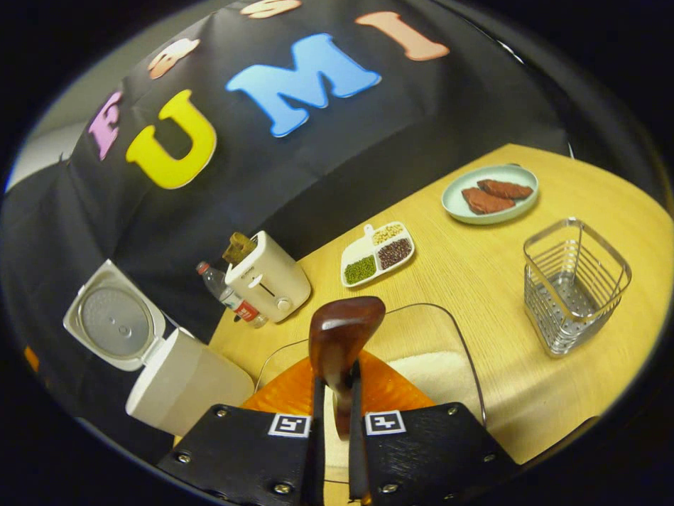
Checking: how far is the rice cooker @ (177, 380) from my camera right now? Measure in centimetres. 20.7 cm.
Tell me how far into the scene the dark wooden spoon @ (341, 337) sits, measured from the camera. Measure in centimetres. 8.2 cm.
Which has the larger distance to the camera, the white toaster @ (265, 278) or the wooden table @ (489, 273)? The white toaster.
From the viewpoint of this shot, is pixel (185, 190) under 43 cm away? No.
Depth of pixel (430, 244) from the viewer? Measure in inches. 15.4 in.
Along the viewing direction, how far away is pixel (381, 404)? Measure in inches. 3.1 in.
